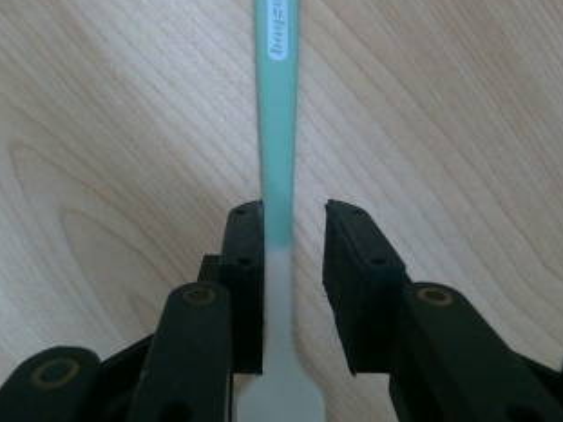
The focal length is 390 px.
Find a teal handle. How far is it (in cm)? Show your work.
Pixel: (274, 116)
Opposite edges: (259, 118), (295, 118)
Apparent size = 295 - 259 = 36 px
Real size: about 1.3 cm
Distance = focal length * real size / apparent size = 390 * 1.3 / 36 = 14.1 cm
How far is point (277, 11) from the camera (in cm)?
13.3
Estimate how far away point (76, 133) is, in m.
0.137
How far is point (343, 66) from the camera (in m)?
0.143
